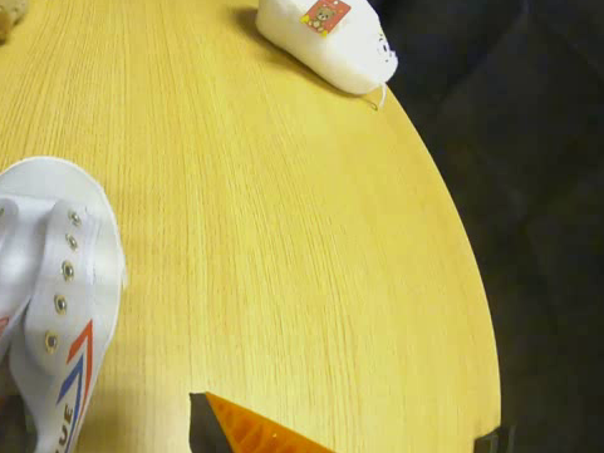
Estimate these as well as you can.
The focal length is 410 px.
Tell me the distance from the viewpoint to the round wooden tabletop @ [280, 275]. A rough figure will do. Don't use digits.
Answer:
Two hundred eighty-one millimetres.
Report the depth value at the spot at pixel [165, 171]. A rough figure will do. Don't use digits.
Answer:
Two hundred eighty-one millimetres.
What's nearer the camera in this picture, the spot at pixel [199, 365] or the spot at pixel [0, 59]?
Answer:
The spot at pixel [199, 365].
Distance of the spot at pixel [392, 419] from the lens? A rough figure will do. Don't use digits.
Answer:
Two hundred seventy-one millimetres.
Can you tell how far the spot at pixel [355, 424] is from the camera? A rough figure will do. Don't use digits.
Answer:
Two hundred fifty-three millimetres.
